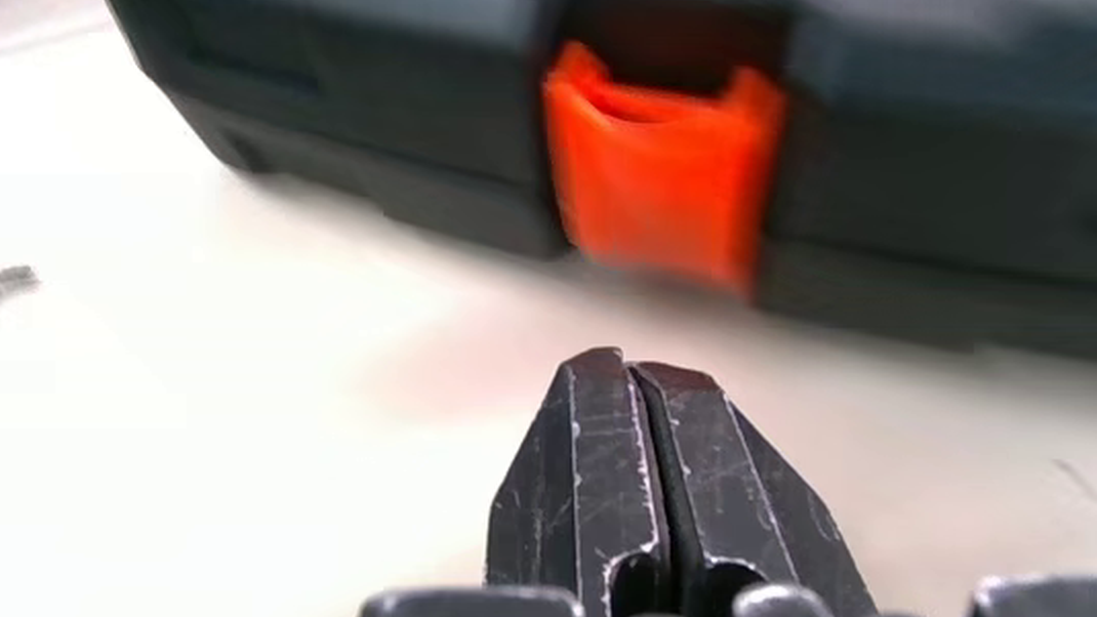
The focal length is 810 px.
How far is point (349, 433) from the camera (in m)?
0.149
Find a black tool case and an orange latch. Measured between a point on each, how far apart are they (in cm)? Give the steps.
Black tool case: at (997, 48), depth: about 9.4 cm
Orange latch: at (659, 171), depth: about 11.3 cm
Gap in the image plane: about 3.9 cm
Depth gap = 11.3 - 9.4 = 1.9 cm
Total distance = sqrt(gap in the image plane^2 + depth gap^2) = sqrt(3.9^2 + 1.9^2) = 4.3 cm
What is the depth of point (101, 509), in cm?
14.5
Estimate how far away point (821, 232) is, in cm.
11.8
